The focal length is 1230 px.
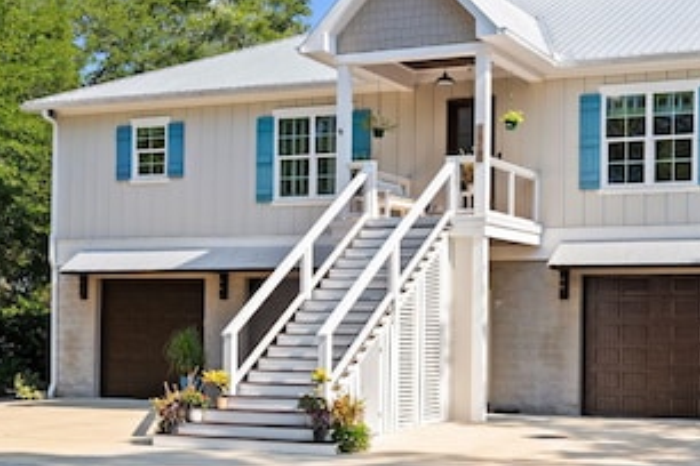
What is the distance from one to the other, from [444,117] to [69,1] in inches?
781

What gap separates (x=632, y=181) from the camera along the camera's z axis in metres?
18.9

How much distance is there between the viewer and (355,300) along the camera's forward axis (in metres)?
15.8

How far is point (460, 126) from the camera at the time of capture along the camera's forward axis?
68.0ft

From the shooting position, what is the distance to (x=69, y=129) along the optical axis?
24.1 meters

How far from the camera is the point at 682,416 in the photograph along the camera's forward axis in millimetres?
18710

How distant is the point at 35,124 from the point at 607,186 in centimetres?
1292

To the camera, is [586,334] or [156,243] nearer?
[586,334]

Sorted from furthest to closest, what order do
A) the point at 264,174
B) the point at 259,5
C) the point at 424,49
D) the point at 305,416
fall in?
1. the point at 259,5
2. the point at 264,174
3. the point at 424,49
4. the point at 305,416

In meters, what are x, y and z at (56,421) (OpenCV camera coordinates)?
(-4.36, 2.81, 19.21)

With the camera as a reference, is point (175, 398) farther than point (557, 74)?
No

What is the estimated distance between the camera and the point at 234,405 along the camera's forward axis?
15.7m

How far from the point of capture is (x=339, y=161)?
19.3 metres

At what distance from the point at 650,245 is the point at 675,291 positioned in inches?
39.3

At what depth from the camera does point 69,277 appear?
2401 cm

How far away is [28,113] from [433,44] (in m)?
11.1

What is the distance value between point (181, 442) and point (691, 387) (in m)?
8.02

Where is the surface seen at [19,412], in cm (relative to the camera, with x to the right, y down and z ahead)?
(-536, 293, 2106)

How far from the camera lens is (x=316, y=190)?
2137 centimetres

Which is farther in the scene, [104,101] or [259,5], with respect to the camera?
[259,5]

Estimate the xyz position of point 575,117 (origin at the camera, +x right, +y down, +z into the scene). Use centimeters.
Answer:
(357, -184, 1932)

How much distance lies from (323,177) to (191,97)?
9.52ft

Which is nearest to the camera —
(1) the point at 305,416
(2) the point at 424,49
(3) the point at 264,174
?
(1) the point at 305,416
